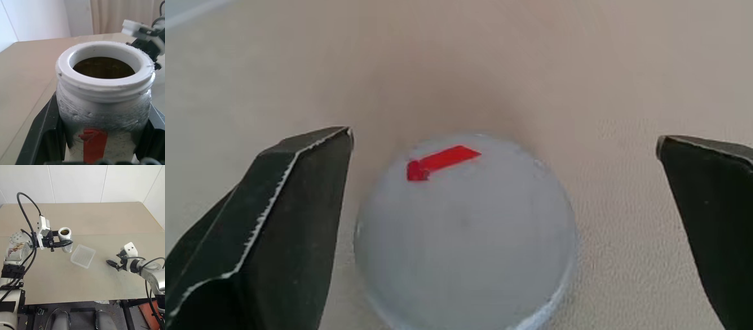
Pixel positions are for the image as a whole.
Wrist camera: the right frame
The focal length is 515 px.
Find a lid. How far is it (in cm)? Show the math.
Pixel: (465, 241)
Opposite edges: (387, 324), (545, 166)
Span in pixels = √((545 - 387)² + (324 - 166)²) = 223 px
Real span ≈ 4.5 cm
Distance = focal length · real span / span in pixels = 515 · 4.5 / 223 = 10.4 cm
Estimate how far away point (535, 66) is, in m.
0.150
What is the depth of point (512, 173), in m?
0.110
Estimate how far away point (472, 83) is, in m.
0.147
